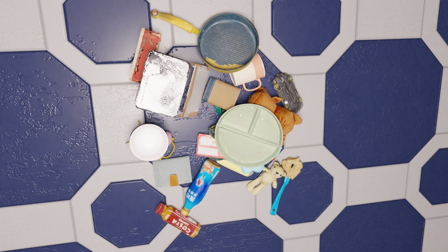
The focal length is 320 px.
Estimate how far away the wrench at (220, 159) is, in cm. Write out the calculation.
Edges: (210, 159), (274, 159)
Real size parallel to the image plane ≈ 23.6 cm
Size in pixels = 274 − 210 = 64 px
Distance from the camera = focal length × real size ÷ size in pixels = 320 × 23.6 ÷ 64 = 118.0 cm
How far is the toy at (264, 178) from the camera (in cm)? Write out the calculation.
Edges: (252, 194), (281, 166)
Real size parallel to the image plane ≈ 14.9 cm
Size in pixels = √((281 − 252)² + (194 − 166)²) = 40 px
Distance from the camera = focal length × real size ÷ size in pixels = 320 × 14.9 ÷ 40 = 119.2 cm
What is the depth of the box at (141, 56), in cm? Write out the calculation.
Edges: (151, 30), (137, 82)
Real size parallel to the image plane ≈ 17.0 cm
Size in pixels = √((151 − 137)² + (82 − 30)²) = 54 px
Distance from the camera = focal length × real size ÷ size in pixels = 320 × 17.0 ÷ 54 = 100.7 cm
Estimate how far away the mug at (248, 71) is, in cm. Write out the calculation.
Edges: (234, 85), (263, 63)
Real size parallel to the image plane ≈ 12.4 cm
Size in pixels = √((263 − 234)² + (85 − 63)²) = 36 px
Distance from the camera = focal length × real size ÷ size in pixels = 320 × 12.4 ÷ 36 = 110.2 cm
